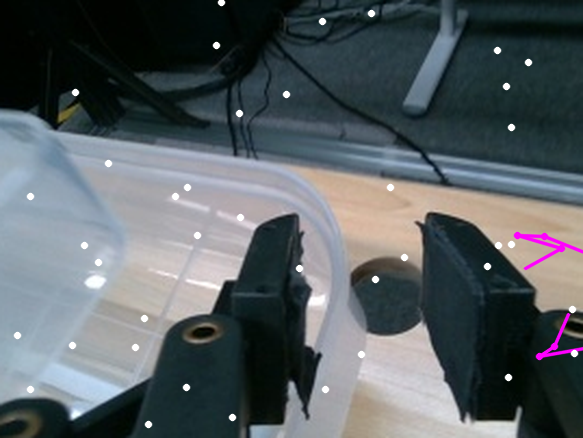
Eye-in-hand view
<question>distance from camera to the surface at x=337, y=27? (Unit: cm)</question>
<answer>The camera is 167.4cm from the surface at x=337, y=27.</answer>
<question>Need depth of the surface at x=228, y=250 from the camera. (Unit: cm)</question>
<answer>Looks like 29.4cm.</answer>
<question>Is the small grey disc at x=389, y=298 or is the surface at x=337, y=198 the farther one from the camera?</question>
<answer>the surface at x=337, y=198</answer>
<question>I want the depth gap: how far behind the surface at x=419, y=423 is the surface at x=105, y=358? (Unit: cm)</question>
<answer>Just about 6.0cm.</answer>
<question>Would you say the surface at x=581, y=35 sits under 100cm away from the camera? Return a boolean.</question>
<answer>False</answer>
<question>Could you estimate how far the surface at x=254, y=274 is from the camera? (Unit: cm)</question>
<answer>The depth is 7.9cm.</answer>
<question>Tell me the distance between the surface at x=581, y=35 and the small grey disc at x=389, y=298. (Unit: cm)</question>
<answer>The distance is about 147.7cm.</answer>
